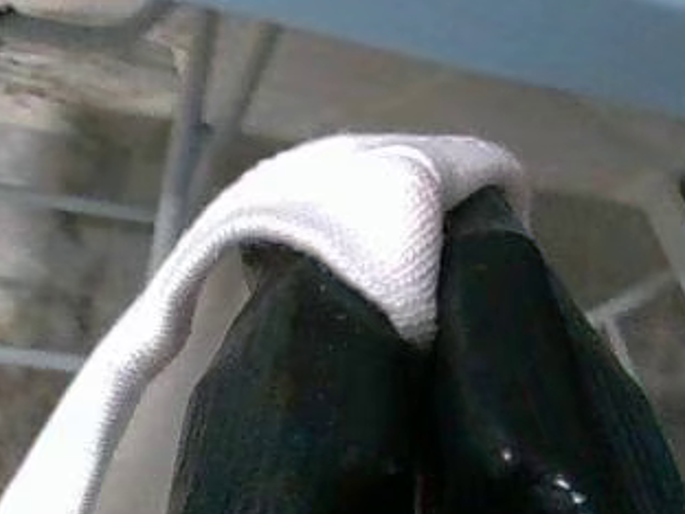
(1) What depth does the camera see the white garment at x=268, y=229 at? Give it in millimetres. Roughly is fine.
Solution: Approx. 77 mm
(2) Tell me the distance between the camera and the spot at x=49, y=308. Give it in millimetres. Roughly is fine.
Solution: Approx. 1056 mm
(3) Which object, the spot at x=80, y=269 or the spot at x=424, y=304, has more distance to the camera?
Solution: The spot at x=80, y=269
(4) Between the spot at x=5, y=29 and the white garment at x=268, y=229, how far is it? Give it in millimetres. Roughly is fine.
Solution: Approx. 734 mm
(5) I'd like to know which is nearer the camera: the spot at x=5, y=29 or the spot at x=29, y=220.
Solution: The spot at x=5, y=29
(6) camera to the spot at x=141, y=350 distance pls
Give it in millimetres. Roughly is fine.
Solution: Approx. 91 mm
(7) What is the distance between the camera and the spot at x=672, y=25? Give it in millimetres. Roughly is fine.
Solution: Approx. 304 mm
